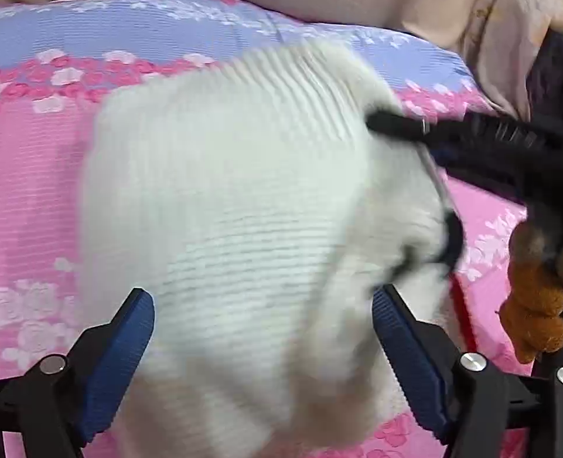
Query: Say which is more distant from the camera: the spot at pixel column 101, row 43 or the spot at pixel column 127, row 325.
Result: the spot at pixel column 101, row 43
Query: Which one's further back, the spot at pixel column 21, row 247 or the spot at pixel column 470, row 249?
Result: the spot at pixel column 470, row 249
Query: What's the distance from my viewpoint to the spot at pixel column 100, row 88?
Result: 32.7 cm
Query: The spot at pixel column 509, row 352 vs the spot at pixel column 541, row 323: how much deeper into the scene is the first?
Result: 11.8 cm
